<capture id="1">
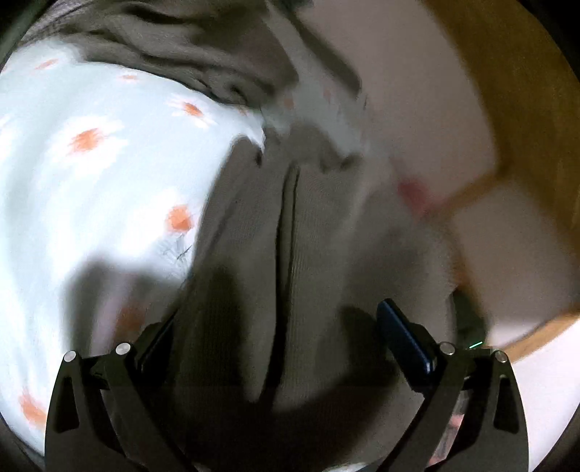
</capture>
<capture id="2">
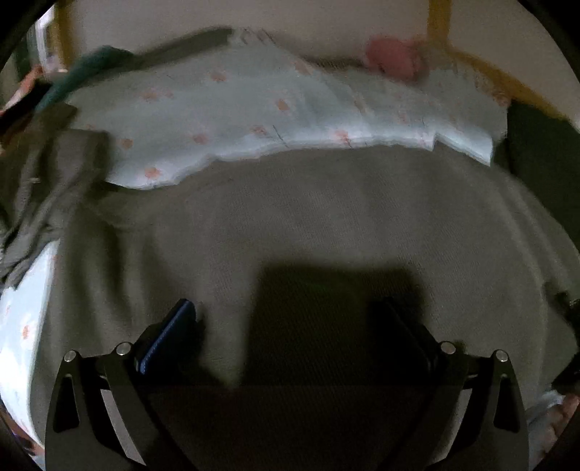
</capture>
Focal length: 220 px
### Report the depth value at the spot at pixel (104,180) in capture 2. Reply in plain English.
Along the camera's viewing axis, the spot at pixel (104,180) in capture 2 is 0.254m out.

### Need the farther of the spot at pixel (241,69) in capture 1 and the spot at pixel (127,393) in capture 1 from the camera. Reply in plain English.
For the spot at pixel (241,69) in capture 1 versus the spot at pixel (127,393) in capture 1, the deeper object is the spot at pixel (241,69) in capture 1.

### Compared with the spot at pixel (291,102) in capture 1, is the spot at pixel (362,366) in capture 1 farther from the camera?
nope

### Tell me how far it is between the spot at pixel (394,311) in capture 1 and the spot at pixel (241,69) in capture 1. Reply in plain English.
The spot at pixel (394,311) in capture 1 and the spot at pixel (241,69) in capture 1 are 0.306m apart.

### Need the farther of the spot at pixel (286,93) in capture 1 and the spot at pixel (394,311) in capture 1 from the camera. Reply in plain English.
Of the spot at pixel (286,93) in capture 1 and the spot at pixel (394,311) in capture 1, the one with the larger depth is the spot at pixel (286,93) in capture 1.

